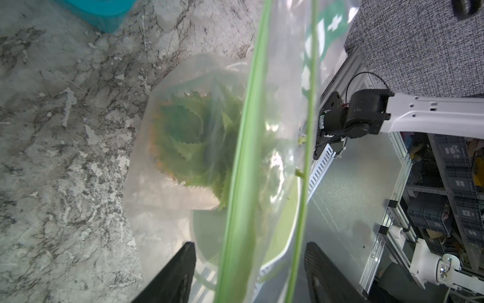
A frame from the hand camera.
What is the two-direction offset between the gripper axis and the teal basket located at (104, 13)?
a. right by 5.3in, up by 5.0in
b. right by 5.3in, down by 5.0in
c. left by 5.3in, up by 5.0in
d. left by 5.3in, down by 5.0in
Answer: c
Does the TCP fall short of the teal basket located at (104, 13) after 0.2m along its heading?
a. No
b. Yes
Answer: a
